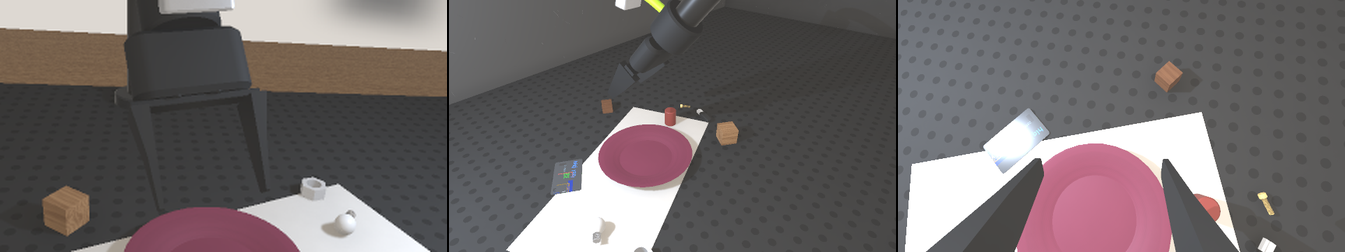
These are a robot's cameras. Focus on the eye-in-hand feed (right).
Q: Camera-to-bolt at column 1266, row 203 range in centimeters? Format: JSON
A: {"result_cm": 24.7}
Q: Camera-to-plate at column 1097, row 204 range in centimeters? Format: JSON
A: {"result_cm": 26.2}
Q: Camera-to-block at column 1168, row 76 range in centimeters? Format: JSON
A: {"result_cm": 27.4}
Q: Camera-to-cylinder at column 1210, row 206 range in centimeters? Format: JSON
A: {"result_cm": 22.0}
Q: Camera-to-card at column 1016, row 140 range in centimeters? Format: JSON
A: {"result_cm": 29.3}
